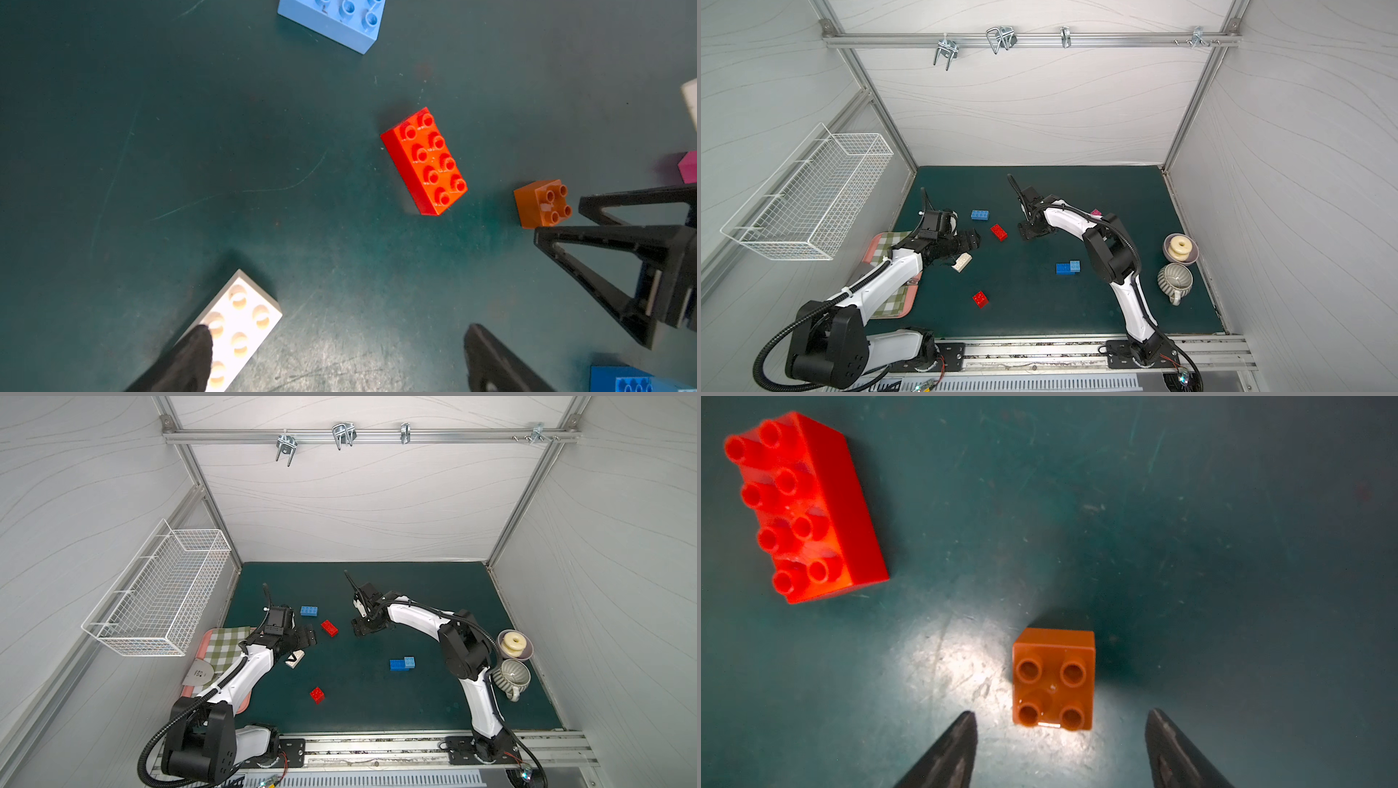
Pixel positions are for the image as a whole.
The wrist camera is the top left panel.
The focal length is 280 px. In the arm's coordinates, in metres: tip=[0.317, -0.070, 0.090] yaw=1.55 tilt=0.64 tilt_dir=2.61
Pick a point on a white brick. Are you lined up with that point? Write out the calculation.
White brick: at (241, 325)
Spot straight below the gripper: (293, 290)
Error right in the picture ≈ -0.031 m
Error up in the picture ≈ -0.010 m
Picture right, in the arm's axes = (cos(yaw), sin(yaw)) = (cos(1.55), sin(1.55)) = (0.021, 1.000)
Picture up, in the arm's axes = (-sin(yaw), cos(yaw)) = (-1.000, 0.021)
Move = error right · picture right + error up · picture up = -0.031 · (0.021, 1.000) + (-0.010) · (-1.000, 0.021) = (0.009, -0.031) m
New position = tip + move = (0.317, -0.070) + (0.009, -0.031) = (0.326, -0.101) m
Length of the move = √(0.009² + (-0.031)²) = 0.032 m
Lined up (within 0.02 m)? 0.032 ≥ 0.02, so no
